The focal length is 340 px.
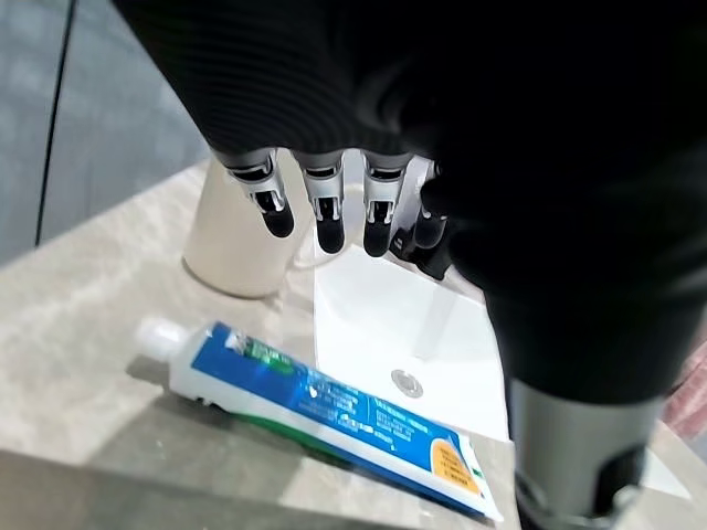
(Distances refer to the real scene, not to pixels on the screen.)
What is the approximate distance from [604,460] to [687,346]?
26 millimetres

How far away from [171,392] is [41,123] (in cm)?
56.0

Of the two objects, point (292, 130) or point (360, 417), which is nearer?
point (292, 130)

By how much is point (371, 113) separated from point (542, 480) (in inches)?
3.39

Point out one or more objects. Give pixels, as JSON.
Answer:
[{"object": "tube", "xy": [333, 410]}, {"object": "cup", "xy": [238, 248]}]

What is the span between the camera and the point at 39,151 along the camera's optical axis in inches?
20.43

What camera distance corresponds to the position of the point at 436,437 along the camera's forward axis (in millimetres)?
250

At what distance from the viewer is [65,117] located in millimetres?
502

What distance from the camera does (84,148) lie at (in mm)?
527

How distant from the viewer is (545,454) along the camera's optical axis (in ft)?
0.236

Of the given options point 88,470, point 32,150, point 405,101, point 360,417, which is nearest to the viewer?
point 405,101

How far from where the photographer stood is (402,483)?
22.0cm

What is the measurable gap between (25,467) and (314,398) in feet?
0.443

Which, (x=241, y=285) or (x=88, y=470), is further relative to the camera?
(x=241, y=285)

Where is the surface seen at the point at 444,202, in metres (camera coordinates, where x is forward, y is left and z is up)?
(0.067, -0.016, 0.016)

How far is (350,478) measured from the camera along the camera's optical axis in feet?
0.695

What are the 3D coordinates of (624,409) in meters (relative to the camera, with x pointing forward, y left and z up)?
(0.061, -0.046, -0.022)

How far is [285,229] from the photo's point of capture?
0.177m
